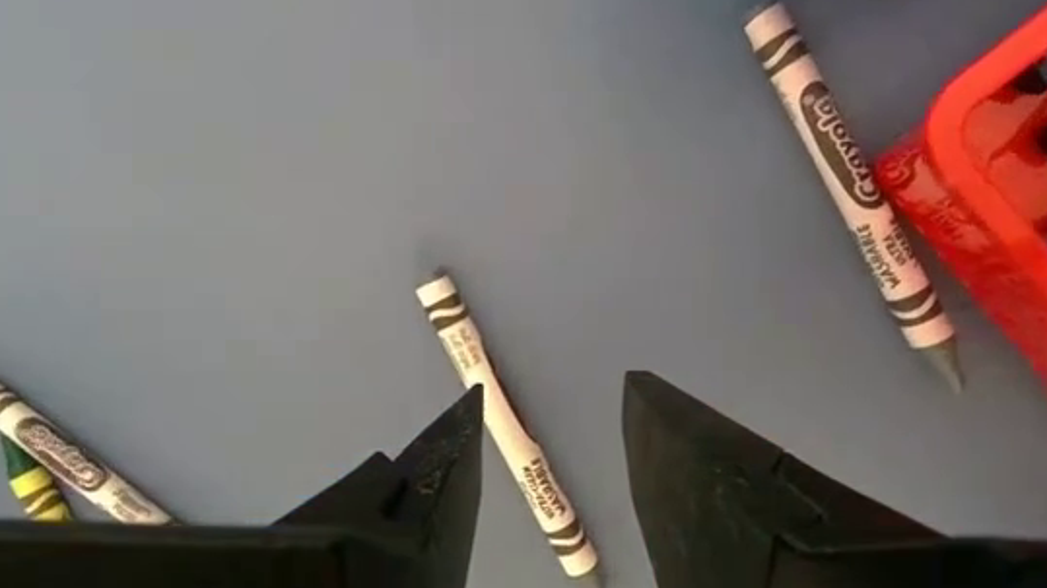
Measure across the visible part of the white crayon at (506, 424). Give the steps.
True size ~ 8.0 cm
Endpoints: (430, 282), (586, 573)
Size in the image = sqrt((586 - 430)**2 + (573 - 282)**2) = 330 px
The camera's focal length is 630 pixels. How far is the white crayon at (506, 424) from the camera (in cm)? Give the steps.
Distance = focal length * true size / size in the image = 630 * 8.0 / 330 = 15.3 cm
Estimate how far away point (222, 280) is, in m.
0.16
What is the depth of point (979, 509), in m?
0.14
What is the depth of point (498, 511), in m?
0.16
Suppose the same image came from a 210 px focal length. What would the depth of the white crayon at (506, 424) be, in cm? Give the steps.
Distance = focal length * true size / size in the image = 210 * 8.0 / 330 = 5.1 cm
